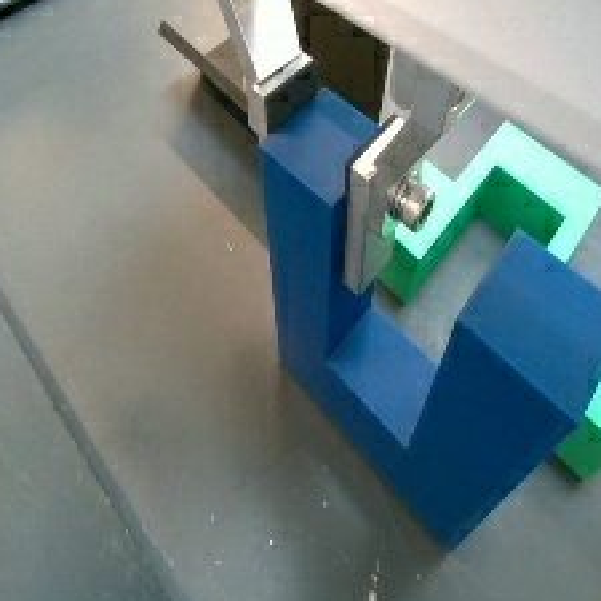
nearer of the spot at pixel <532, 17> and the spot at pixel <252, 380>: The spot at pixel <532, 17>
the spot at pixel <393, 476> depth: 17 cm
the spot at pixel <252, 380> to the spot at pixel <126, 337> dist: 7 cm
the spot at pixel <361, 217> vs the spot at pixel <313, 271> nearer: The spot at pixel <361, 217>
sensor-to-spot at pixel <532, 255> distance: 11 cm
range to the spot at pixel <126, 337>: 21 cm
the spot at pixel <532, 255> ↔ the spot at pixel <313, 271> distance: 7 cm
